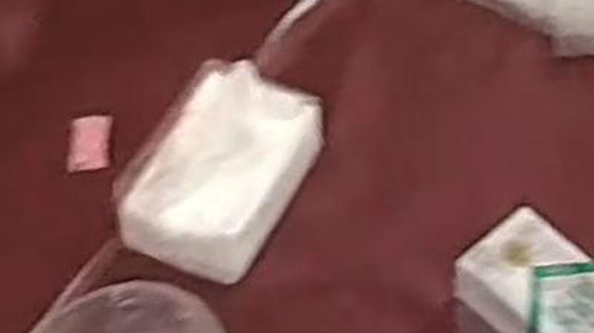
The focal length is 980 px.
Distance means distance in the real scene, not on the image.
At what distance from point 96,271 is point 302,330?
5.57 inches

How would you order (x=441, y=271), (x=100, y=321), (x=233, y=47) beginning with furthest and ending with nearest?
1. (x=233, y=47)
2. (x=441, y=271)
3. (x=100, y=321)

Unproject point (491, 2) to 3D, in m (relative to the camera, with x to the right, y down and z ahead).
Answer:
(0.157, -0.133, 0.791)

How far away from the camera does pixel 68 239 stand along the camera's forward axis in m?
0.767

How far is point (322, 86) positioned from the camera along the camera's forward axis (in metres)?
0.731

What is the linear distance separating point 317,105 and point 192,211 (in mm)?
120

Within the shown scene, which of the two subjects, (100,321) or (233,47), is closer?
(100,321)

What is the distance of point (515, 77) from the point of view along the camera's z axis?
2.382 feet

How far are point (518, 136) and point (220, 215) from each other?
221 mm

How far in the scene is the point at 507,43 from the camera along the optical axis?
75.1cm

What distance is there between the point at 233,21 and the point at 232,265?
0.242 meters

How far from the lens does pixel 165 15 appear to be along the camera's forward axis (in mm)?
816

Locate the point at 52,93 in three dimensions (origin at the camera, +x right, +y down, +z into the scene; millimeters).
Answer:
(-184, -55, 782)

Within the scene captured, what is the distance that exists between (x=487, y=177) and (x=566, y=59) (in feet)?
0.428

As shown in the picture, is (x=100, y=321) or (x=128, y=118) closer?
(x=100, y=321)

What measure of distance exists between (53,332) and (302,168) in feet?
0.681

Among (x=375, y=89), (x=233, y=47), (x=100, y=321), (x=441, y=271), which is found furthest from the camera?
(x=233, y=47)

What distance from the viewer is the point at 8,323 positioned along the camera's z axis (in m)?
0.748

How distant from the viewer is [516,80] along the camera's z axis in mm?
725

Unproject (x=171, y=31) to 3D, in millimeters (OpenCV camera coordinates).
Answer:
(-98, -107, 809)

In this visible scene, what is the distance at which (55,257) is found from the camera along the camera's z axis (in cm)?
76.4

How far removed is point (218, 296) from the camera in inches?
26.28
